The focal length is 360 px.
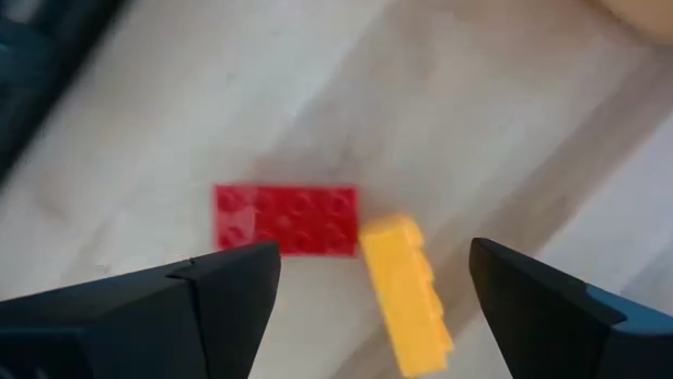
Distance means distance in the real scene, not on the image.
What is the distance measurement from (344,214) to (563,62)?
0.381ft

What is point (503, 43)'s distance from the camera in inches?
6.01

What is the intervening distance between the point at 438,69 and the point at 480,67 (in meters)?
0.019

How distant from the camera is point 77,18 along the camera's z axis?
148 millimetres

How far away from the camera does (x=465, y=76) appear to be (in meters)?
0.155

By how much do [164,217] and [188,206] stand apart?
1.2cm

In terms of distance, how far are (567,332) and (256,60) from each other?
5.72 inches

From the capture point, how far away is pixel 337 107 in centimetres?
15.7

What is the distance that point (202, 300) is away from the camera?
0.220 ft

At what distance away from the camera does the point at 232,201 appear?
147mm

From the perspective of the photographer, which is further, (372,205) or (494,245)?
(372,205)

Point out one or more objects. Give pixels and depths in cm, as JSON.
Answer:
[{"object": "yellow block", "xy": [404, 295], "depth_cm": 13.6}, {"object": "red block", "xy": [286, 219], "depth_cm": 14.6}]

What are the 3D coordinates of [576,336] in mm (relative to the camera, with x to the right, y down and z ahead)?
(44, 27, 63)

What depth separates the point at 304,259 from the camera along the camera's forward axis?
0.161 meters

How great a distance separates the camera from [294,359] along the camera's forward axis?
0.544 ft

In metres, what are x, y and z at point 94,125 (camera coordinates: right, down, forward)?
(-0.108, -0.028, 0.159)

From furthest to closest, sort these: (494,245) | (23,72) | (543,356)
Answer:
(23,72)
(494,245)
(543,356)

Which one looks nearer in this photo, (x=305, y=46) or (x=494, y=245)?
(x=494, y=245)
